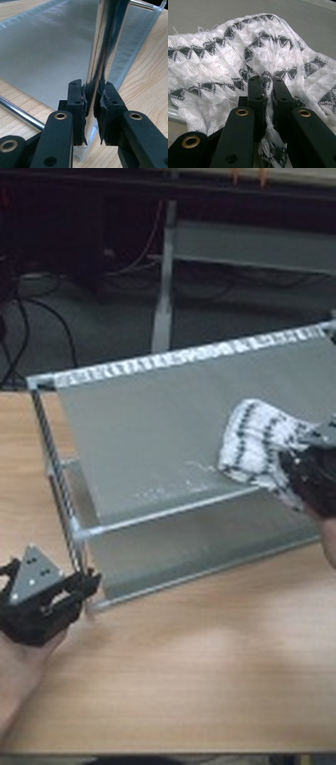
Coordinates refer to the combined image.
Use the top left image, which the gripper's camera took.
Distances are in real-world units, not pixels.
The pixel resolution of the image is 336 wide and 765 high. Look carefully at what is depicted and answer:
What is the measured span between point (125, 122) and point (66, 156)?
1.30 inches

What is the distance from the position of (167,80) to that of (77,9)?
0.949 ft

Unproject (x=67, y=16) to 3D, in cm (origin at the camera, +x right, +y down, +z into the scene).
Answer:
(-4.0, -16.4, 36.6)

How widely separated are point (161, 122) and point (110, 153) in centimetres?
7.8

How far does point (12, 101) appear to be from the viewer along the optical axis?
0.600 feet

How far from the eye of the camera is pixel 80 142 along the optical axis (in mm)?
83

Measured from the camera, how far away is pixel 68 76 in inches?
8.80

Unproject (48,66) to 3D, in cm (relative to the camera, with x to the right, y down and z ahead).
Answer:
(-5.6, -2.8, 23.4)

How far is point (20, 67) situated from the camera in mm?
225

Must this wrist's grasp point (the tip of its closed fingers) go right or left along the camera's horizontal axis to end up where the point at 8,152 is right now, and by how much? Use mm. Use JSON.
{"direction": "left", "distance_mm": 29}

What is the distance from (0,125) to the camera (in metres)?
0.16

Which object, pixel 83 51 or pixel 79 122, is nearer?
pixel 79 122

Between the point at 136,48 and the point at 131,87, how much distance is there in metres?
0.11

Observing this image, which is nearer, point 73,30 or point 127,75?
point 127,75

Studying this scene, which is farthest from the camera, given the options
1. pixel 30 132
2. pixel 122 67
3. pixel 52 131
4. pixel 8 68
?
pixel 122 67

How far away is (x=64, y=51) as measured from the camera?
26.6cm

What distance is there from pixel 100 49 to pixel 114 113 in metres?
0.03

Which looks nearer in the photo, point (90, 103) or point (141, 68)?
point (90, 103)

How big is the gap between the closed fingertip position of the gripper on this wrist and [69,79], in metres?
0.11

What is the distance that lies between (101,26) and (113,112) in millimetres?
42

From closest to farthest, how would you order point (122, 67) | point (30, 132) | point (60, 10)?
point (30, 132)
point (122, 67)
point (60, 10)

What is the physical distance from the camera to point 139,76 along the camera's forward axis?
0.24 meters

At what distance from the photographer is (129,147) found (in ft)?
0.22

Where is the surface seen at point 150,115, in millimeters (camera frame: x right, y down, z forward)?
(81, 39, 193)

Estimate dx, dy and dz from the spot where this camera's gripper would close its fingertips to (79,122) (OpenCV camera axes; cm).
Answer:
(-0.5, 1.3, -3.3)

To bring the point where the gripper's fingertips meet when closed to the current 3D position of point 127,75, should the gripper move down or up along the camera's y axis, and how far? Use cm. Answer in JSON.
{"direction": "up", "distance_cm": 2.1}

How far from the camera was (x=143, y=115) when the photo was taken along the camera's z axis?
0.243 ft
